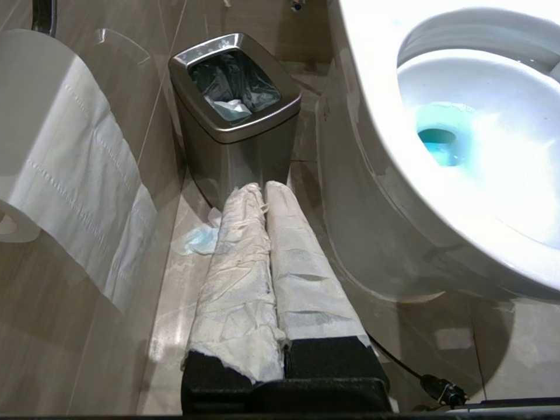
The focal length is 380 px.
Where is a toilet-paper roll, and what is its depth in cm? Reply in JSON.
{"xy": [23, 146], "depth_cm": 18.6}
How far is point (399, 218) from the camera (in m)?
0.444
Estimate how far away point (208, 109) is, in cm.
63.1
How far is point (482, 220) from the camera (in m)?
0.367
